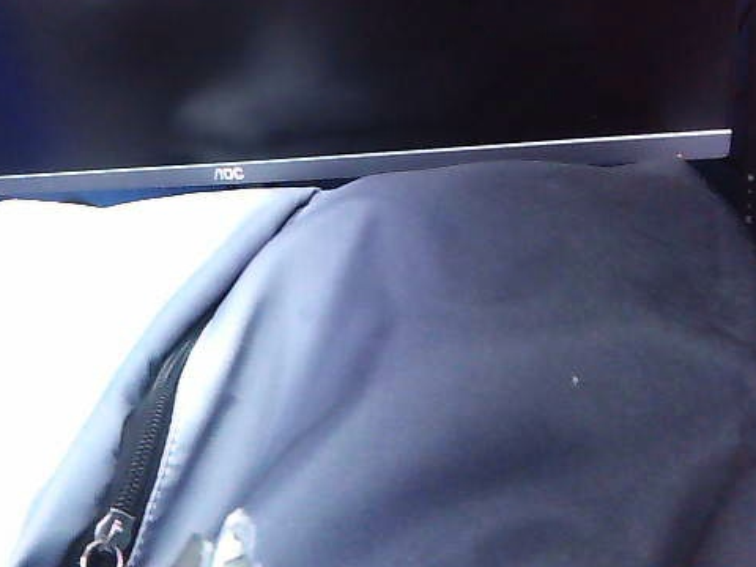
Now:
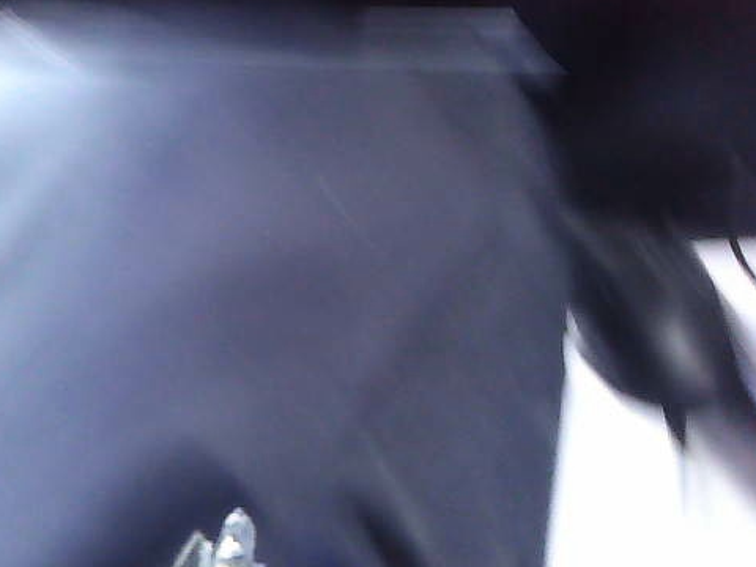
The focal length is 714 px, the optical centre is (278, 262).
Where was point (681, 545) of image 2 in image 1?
out of view
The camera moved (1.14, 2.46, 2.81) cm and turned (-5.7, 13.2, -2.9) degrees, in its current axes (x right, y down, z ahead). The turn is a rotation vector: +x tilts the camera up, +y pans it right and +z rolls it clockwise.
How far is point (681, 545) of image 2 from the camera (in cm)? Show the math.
In image 1: out of view, so can't triangulate
Depth by eye ≈ 30.2 cm
